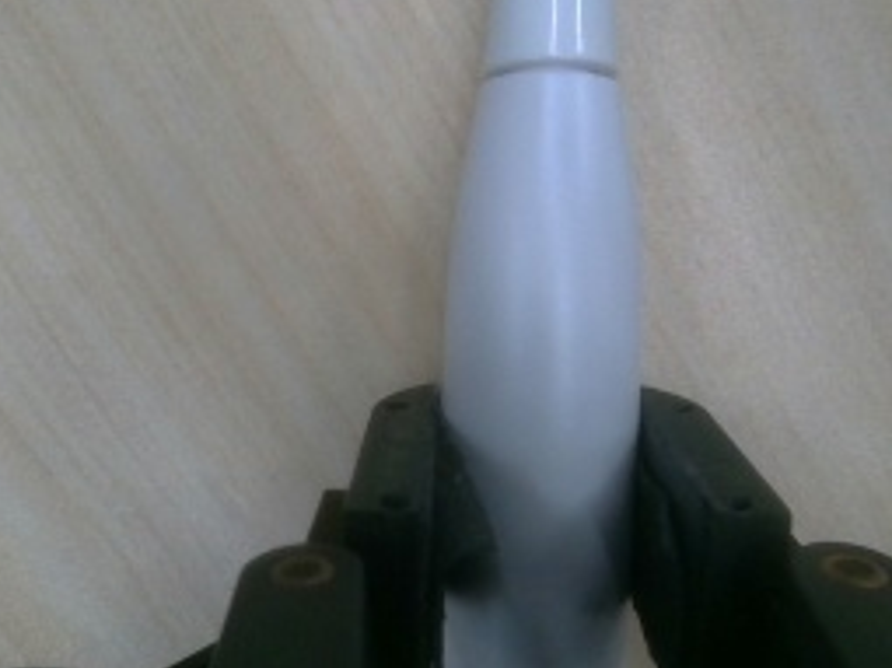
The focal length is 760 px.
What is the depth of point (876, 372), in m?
0.110
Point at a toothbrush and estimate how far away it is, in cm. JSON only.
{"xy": [540, 379], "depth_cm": 8.1}
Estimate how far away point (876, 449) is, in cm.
11.3
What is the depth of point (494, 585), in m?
0.086
